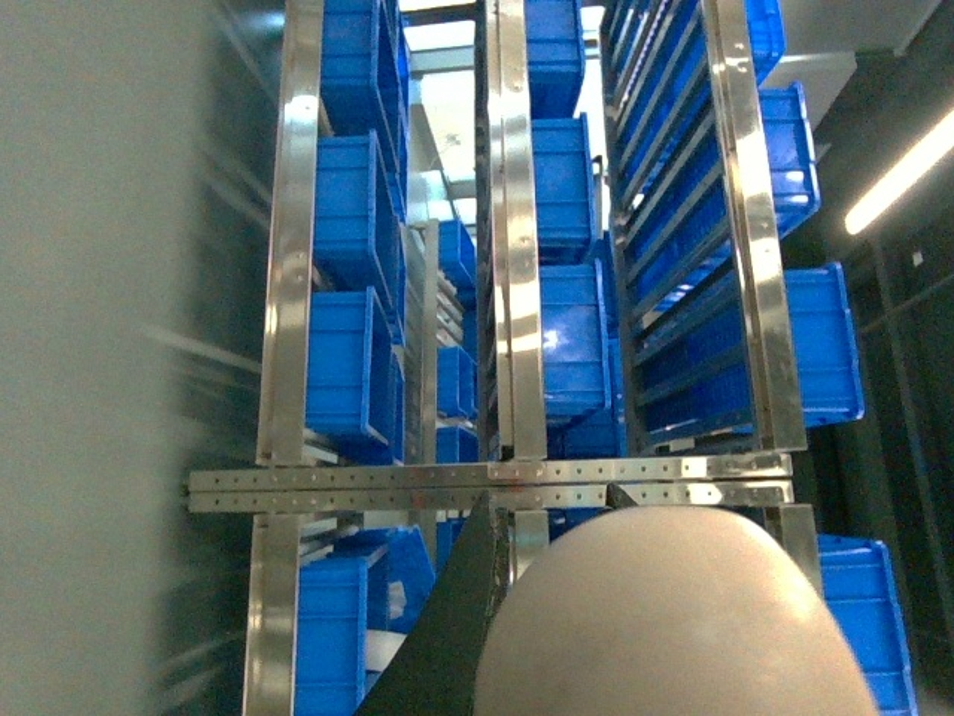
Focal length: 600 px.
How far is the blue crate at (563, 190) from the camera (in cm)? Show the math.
Actual size ≈ 14.3 cm
Edges: (535, 193), (591, 188)
Size in pixels = √((591 − 535)² + (193 − 188)²) = 56 px
Depth = focal length × actual size ÷ size in pixels = 600 × 14.3 ÷ 56 = 153.2 cm
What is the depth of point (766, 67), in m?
1.641
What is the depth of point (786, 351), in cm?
131.5
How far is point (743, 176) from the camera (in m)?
1.425
